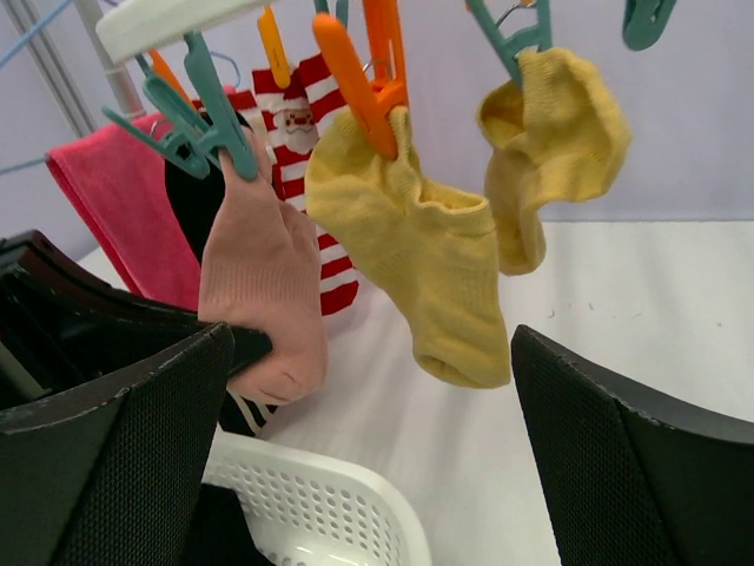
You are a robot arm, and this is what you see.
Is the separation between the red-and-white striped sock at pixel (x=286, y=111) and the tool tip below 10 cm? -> no
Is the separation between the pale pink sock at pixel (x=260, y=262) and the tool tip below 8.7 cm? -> no
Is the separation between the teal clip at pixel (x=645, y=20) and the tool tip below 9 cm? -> no
